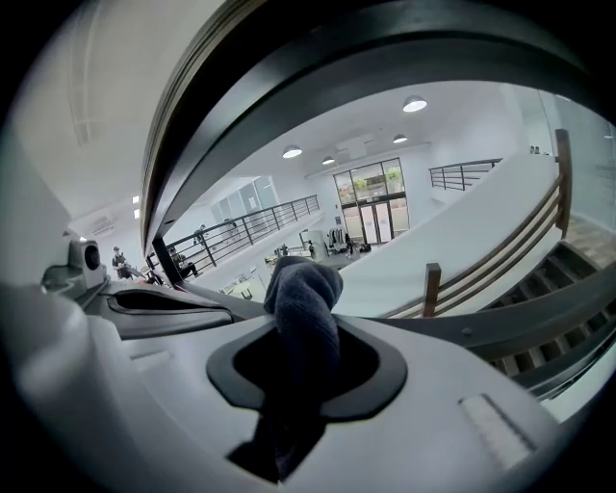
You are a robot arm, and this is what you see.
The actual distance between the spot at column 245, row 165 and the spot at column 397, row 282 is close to 14.9 feet.
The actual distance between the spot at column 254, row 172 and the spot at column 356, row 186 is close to 15.5 feet.
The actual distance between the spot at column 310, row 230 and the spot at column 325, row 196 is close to 6.9 feet.
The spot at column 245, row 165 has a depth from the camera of 12.1 feet.
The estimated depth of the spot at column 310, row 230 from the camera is 27.2 feet.
